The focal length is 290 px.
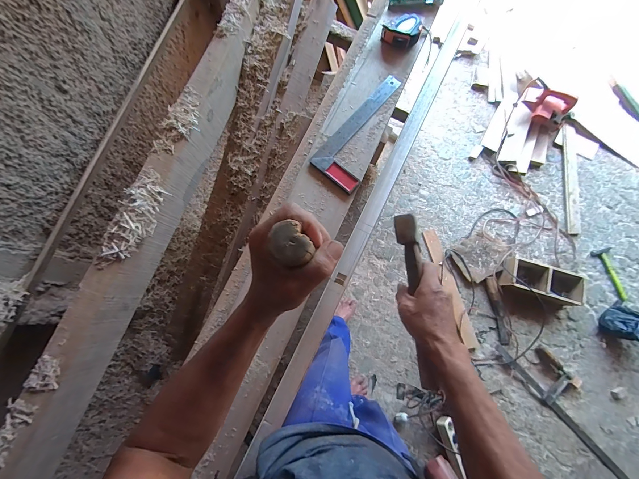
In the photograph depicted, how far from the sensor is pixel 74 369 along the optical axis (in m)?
0.584

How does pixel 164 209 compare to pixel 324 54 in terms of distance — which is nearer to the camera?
pixel 164 209

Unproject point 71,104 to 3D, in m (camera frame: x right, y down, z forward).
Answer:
(-0.608, -0.331, 0.702)

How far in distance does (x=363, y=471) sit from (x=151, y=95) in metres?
1.107

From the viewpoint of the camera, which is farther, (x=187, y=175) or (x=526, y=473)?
(x=187, y=175)

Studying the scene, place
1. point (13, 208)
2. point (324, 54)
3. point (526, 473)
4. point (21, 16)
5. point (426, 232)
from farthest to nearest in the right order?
point (426, 232) > point (324, 54) > point (13, 208) > point (21, 16) > point (526, 473)

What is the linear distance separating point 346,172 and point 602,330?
135.6 cm

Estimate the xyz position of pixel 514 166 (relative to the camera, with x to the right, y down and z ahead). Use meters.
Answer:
(0.913, -0.344, 1.344)

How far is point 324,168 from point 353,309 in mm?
771

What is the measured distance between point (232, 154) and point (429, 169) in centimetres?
96.1

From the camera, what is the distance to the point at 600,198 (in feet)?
4.375

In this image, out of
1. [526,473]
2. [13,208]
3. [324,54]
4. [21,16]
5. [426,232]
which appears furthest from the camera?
[426,232]

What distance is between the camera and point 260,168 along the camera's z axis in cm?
88.3

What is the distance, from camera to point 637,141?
1395mm

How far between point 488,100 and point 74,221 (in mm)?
1812

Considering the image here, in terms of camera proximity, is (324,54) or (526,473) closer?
(526,473)

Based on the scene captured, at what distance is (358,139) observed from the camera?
2.188 feet

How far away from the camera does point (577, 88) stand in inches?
57.88

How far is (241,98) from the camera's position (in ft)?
2.627

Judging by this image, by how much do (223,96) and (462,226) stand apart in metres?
1.118

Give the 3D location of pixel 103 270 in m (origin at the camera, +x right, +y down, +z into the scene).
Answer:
(-0.453, 0.066, 0.602)

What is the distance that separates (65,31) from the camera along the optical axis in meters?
0.635

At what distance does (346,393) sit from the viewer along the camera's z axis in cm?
64.6
